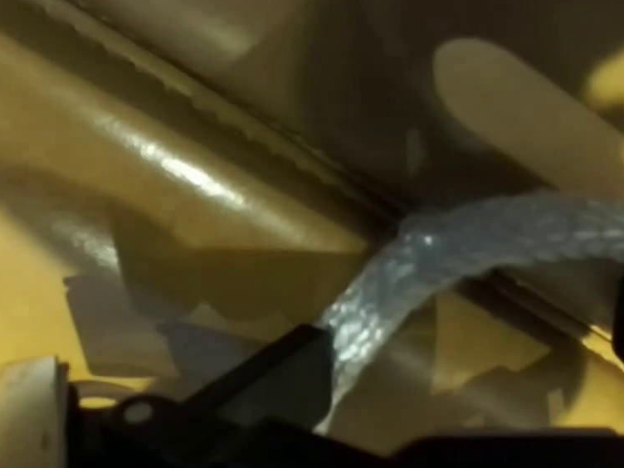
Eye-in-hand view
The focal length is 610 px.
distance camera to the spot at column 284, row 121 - 0.14 m
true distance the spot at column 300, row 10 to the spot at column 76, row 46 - 0.05 m
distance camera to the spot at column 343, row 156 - 0.14 m
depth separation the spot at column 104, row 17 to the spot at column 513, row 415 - 0.03 m
